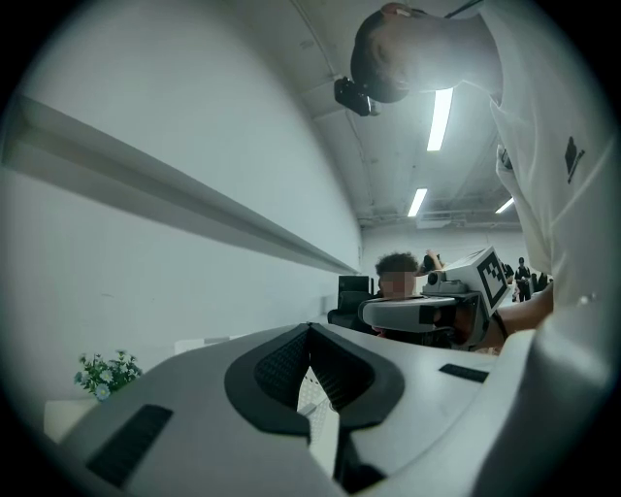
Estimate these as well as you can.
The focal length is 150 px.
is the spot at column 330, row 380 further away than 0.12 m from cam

No

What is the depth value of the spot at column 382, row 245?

It's 4.83 m away.

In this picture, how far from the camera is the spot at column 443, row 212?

It's 3.55 m away.

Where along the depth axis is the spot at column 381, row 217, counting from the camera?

Close to 4.60 m.

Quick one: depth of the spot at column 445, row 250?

Depth: 3.89 m.

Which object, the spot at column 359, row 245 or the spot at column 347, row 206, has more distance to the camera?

The spot at column 359, row 245 is the more distant one.

